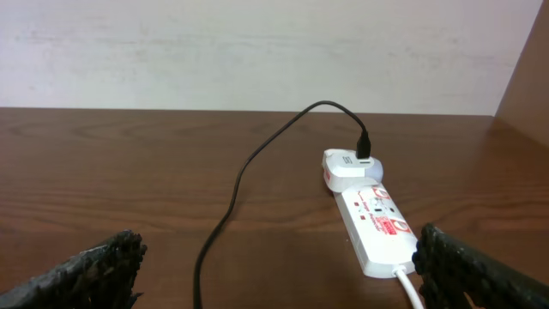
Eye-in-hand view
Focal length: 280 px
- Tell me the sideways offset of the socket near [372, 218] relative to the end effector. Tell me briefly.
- Should be 4.3 inches to the right.
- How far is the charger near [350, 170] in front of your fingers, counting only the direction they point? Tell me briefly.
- About 8.8 inches along the axis.
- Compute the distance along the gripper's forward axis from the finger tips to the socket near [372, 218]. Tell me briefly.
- It's 7.0 inches.
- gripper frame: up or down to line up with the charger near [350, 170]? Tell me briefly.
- Go down.
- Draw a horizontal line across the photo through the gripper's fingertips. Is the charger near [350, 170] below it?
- Nope.
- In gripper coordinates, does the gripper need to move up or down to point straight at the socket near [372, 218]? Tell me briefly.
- Move the gripper down.
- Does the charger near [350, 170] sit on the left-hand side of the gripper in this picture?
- Nope.
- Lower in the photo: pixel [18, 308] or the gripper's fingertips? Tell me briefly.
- Pixel [18, 308] is lower in the photo.
